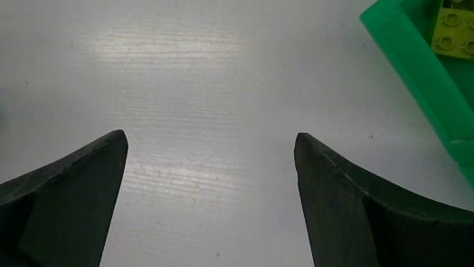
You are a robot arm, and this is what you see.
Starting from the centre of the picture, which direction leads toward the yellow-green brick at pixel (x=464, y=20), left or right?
right
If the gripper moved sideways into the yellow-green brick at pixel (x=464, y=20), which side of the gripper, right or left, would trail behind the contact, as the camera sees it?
left
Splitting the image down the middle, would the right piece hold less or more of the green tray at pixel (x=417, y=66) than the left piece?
more
